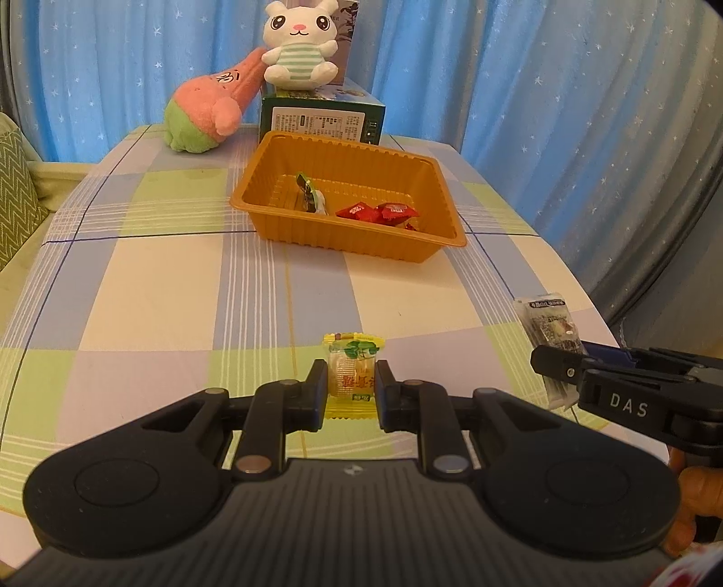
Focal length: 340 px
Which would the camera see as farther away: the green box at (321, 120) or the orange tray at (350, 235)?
The green box.
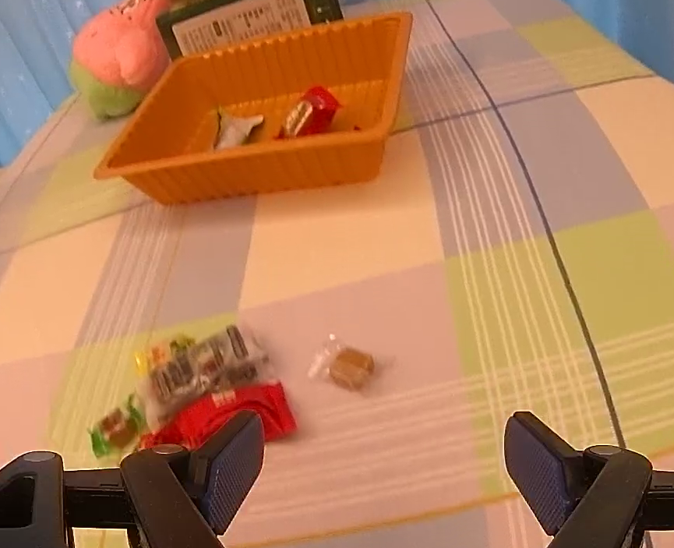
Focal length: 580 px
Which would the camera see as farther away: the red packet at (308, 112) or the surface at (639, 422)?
The red packet at (308, 112).
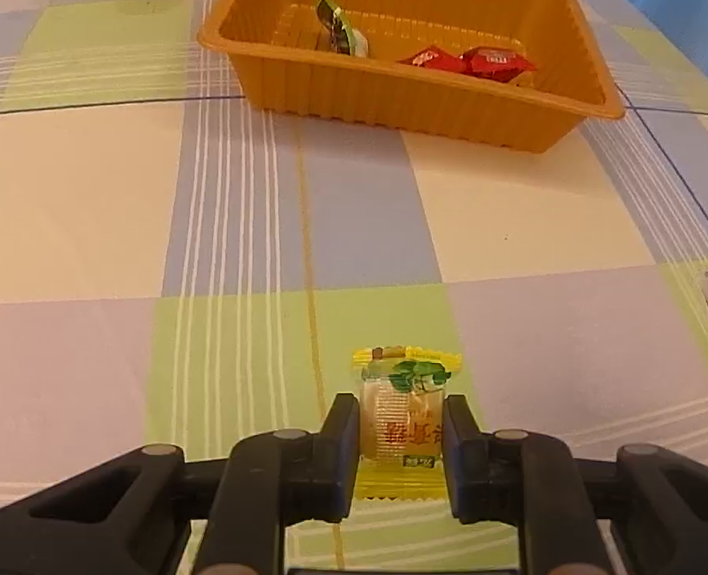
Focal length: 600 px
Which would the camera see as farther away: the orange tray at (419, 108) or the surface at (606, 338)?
The orange tray at (419, 108).
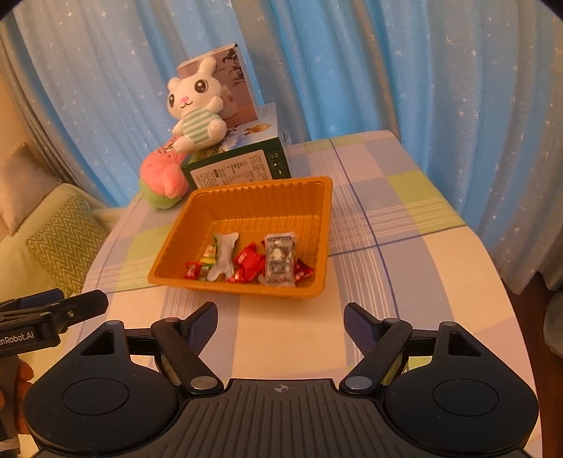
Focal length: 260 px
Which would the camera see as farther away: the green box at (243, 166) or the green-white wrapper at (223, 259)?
The green box.
